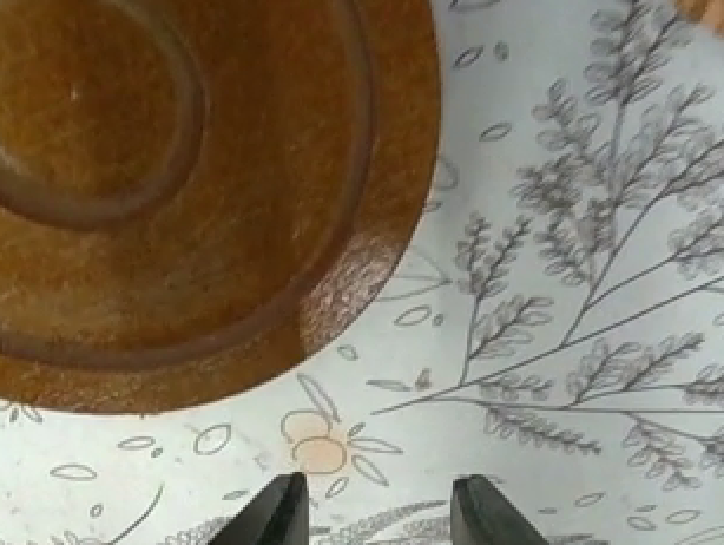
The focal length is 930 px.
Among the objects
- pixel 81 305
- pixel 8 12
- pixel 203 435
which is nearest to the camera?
pixel 8 12

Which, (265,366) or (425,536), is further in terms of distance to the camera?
(425,536)

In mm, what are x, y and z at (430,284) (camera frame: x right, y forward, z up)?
(12, 162, -2)

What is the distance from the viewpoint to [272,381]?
17.3 cm

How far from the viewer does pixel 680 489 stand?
18.6 cm

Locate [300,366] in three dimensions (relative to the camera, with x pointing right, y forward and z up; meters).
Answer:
(-0.011, 0.171, -0.018)

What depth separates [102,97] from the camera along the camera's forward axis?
0.451 ft

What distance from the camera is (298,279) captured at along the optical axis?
0.15 metres

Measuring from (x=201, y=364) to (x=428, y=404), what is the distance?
0.04 meters

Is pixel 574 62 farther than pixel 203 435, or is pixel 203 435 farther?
pixel 203 435

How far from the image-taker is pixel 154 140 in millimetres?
140

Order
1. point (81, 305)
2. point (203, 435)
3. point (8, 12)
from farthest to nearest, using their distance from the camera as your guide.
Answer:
point (203, 435) > point (81, 305) > point (8, 12)

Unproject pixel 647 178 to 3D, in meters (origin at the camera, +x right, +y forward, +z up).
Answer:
(0.046, 0.151, 0.015)

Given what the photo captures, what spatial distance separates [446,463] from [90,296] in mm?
77

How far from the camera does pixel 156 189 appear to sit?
5.65 inches

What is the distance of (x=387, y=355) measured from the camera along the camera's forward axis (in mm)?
170

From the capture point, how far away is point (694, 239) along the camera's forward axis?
0.16 m

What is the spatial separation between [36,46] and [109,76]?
1.0cm

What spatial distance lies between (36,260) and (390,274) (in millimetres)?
56

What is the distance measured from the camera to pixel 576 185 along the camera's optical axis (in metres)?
0.15

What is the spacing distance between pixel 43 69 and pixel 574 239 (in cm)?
8.7

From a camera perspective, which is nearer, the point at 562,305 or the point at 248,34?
the point at 248,34
